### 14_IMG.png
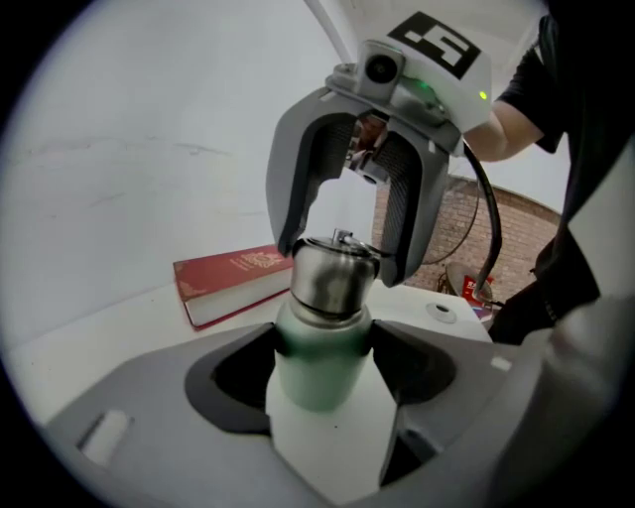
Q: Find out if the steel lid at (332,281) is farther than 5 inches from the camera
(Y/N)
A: N
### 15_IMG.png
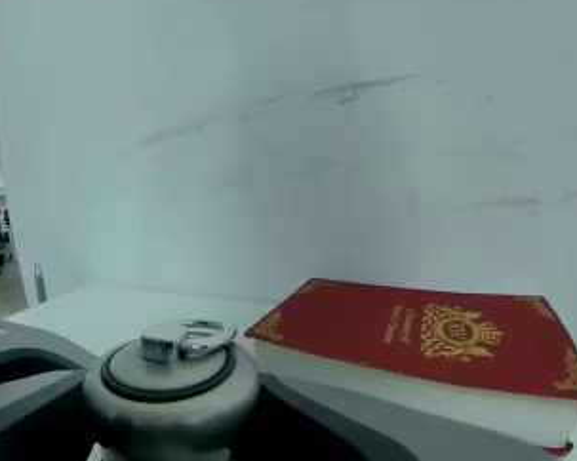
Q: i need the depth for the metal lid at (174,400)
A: Around 2.8 inches
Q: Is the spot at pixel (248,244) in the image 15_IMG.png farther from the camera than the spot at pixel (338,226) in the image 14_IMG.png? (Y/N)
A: N
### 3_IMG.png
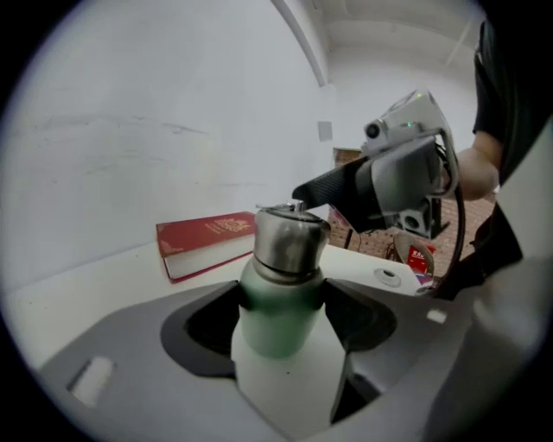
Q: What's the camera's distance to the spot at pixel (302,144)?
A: Around 37.1 inches
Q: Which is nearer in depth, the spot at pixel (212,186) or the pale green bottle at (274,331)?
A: The pale green bottle at (274,331)
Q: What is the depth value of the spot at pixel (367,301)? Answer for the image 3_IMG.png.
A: Around 2.6 inches
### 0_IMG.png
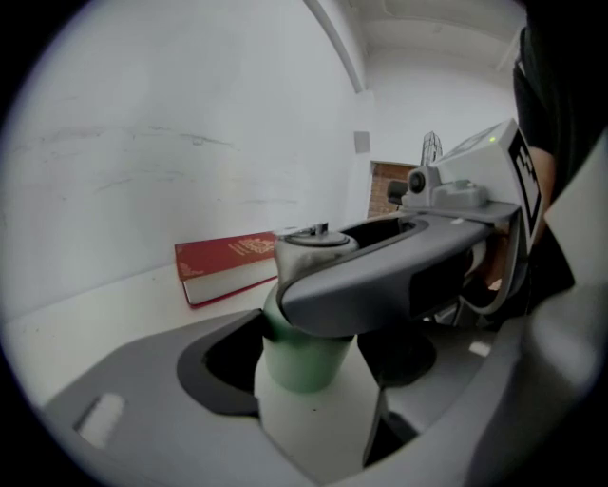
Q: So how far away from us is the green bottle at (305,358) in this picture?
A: Around 2.9 inches
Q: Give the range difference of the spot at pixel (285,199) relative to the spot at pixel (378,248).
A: Around 19.6 inches
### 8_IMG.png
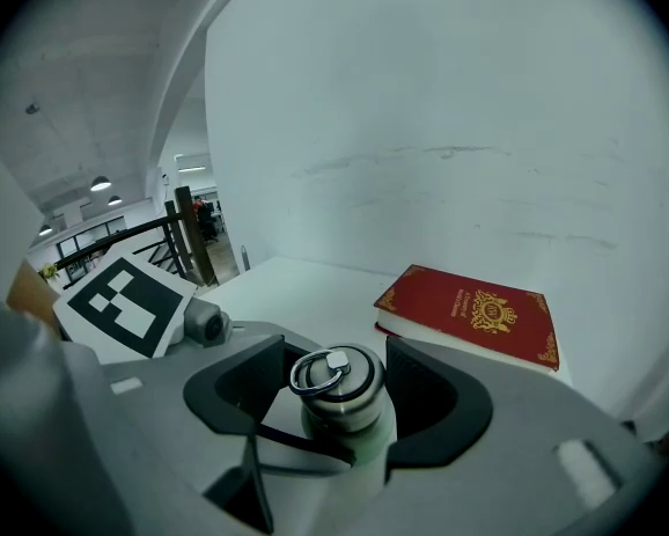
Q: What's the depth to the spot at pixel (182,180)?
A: Around 124.6 inches
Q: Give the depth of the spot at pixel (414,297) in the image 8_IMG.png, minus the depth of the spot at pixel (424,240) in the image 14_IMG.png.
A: 7.3 inches
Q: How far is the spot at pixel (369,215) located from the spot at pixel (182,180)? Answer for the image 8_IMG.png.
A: Around 201.9 inches
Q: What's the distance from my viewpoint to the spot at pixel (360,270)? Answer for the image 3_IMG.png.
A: Around 9.5 inches
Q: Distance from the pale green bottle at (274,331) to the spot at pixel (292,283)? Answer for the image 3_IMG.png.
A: Around 2.1 inches
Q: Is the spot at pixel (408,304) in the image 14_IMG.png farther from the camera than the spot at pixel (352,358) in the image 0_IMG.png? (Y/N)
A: Y
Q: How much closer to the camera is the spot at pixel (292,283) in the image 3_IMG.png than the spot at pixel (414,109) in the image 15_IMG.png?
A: 10.2 inches
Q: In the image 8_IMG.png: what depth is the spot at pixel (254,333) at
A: Around 5.4 inches
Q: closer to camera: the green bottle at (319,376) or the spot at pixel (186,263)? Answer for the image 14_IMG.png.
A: The green bottle at (319,376)
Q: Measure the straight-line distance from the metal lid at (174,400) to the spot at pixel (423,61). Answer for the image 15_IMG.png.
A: Around 16.3 inches
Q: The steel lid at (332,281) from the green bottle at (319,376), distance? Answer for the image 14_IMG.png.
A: Around 3.0 inches
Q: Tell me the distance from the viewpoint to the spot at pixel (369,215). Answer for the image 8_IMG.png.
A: Around 15.6 inches
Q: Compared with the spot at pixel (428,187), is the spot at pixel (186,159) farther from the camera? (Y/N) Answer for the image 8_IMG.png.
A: Y
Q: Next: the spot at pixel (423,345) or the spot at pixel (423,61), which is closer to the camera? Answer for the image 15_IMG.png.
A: The spot at pixel (423,345)
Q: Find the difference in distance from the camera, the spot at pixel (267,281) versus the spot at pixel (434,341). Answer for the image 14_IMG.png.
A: Around 7.0 inches
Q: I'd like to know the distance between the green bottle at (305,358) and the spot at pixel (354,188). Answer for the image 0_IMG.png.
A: Around 61.5 inches
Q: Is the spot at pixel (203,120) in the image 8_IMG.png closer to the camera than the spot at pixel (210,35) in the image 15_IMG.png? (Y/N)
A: N
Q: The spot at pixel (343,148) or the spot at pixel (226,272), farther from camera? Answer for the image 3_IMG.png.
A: The spot at pixel (343,148)
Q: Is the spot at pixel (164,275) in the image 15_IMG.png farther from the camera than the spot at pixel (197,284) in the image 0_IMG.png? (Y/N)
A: Y
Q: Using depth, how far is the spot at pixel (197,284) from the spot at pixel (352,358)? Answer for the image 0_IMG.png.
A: Around 8.6 inches
